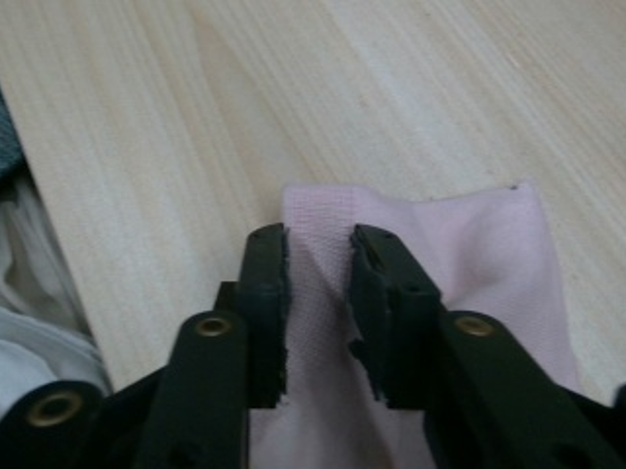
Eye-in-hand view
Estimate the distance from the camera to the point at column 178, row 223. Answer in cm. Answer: It's roughly 12.1 centimetres from the lens.
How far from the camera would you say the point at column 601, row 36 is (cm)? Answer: I'd estimate 13.9 centimetres.
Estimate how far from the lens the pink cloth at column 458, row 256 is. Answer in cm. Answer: Estimated at 10.5 centimetres.
